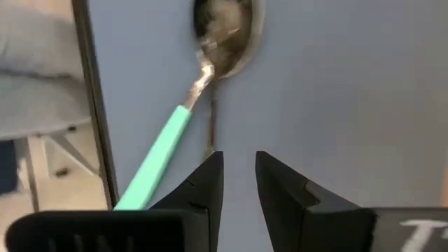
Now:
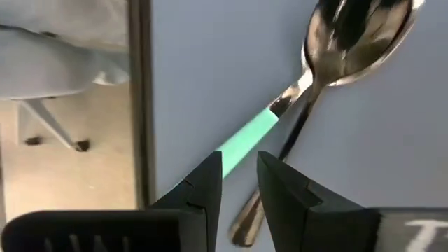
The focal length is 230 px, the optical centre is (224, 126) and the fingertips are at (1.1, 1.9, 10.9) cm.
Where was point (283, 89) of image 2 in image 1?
[190, 84]
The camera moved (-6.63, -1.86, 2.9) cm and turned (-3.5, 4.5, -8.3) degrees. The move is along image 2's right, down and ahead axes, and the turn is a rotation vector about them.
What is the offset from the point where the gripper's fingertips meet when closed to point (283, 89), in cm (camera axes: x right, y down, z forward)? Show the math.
In image 1: (190, 84)
Lens distortion: small
Corrected for the turn = (190, 84) rotated by (3.5, -4.5, 8.3) degrees = (178, 63)
Disparity in x = 178 - 283 = -105 px
Pixels from centre = 178 - 224 = -46 px
Depth = (focal length * move right - pixels from centre * move ahead) / disparity = (230 * (-6.63) - (-46) * 2.9) / (-105) = (-1524.9 - (-133.4)) / (-105) = -1391.5 / (-105) = 13.3 cm
Right of the camera = (x - centre x) * depth / focal length = (283 - 224) * 13.3 / 230 = 3.4 cm
Down from the camera = (y - centre y) * depth / focal length = (89 - 126) * 13.3 / 230 = -2.1 cm
Offset = (right, down, depth) - fingertips = (3.4, -2.1, 13.3) - (1.1, 1.9, 10.9) = (2.3, -4.0, 2.4) cm
Would closing now pinch that exact spot? no
